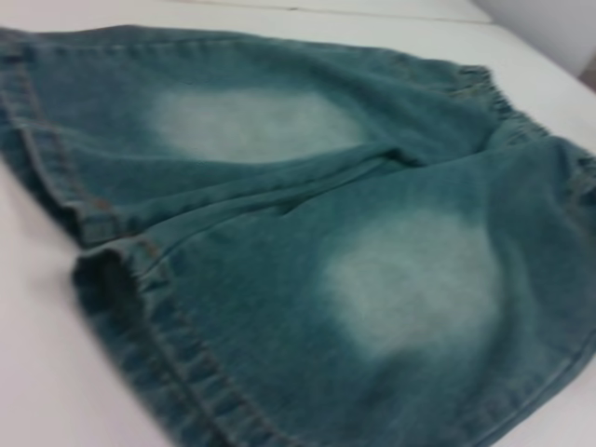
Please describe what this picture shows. The picture shows a slightly blurry view of a blue-green denim garment, which appears to be a pair of shorts or trousers with faded areas, lying on a whitish surface.
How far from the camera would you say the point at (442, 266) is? 36.5 cm.
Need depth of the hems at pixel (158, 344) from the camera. 23.9 cm.
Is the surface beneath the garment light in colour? Yes, the surface beneath the garment is light in colour.
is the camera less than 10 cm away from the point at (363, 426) No.
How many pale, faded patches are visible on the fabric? Two patches
